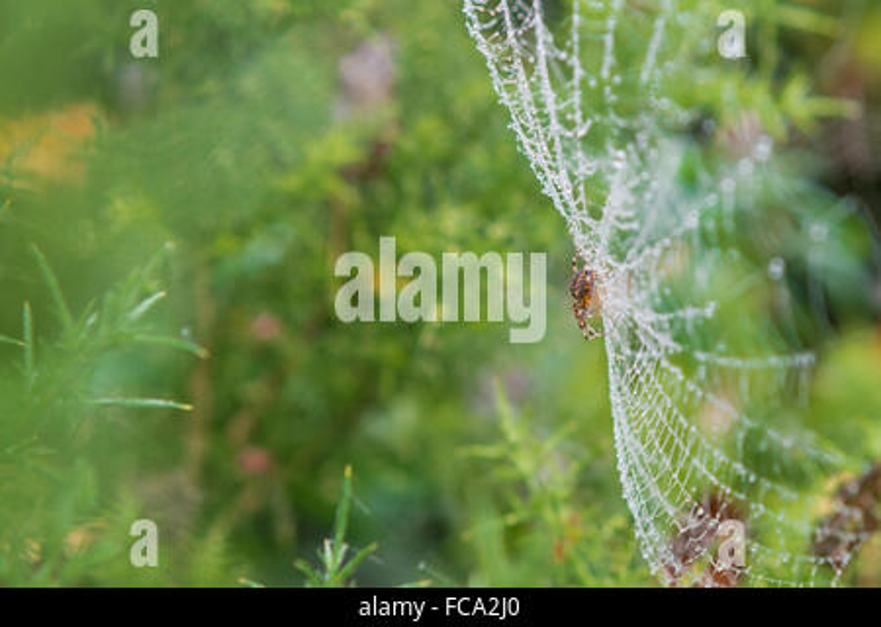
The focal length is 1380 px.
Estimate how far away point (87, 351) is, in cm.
26.0
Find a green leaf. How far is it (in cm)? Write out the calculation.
Position in the image: (141, 404)
Opposite edges: (92, 400), (190, 406)
Apparent size = √((190 − 92)² + (406 − 400)²) = 98 px
Physical size ≈ 1.8 cm
Depth = focal length × physical size / apparent size = 1380 × 1.8 / 98 = 25.3 cm
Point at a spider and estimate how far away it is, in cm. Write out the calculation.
Position in the image: (584, 298)
Opposite edges: (576, 253), (590, 337)
Apparent size = √((590 − 576)² + (337 − 253)²) = 85 px
Physical size ≈ 2.0 cm
Depth = focal length × physical size / apparent size = 1380 × 2.0 / 85 = 32.5 cm
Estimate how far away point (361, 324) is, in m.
0.42
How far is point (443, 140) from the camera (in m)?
0.42
